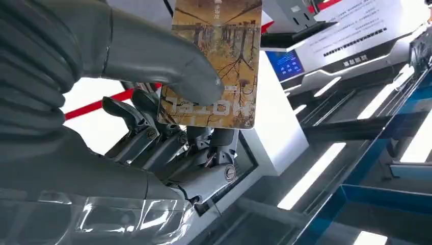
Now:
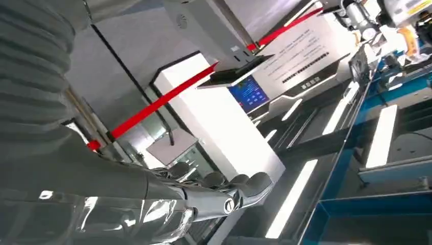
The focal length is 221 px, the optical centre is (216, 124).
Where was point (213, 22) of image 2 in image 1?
out of view
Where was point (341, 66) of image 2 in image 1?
[397, 46]
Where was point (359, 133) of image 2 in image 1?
[400, 125]
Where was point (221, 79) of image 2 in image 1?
[274, 42]
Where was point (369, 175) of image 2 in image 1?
[401, 170]
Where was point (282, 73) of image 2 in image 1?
[326, 45]
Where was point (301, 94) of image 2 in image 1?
[341, 72]
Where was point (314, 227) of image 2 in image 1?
[330, 208]
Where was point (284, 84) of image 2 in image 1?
[324, 58]
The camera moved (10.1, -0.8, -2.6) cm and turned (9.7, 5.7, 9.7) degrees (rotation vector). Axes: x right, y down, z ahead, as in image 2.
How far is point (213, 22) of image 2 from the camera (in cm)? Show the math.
In image 1: out of view, so can't triangulate
Depth: about 137.9 cm
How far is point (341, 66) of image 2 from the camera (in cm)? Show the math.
In image 1: (397, 46)
Lens distortion: small
Corrected for the turn = (397, 46) rotated by (-9.7, -5.7, -9.7) degrees = (345, 66)
Disparity in x = 345 - 341 = 4 px, too small to triangulate
Depth: about 668.7 cm
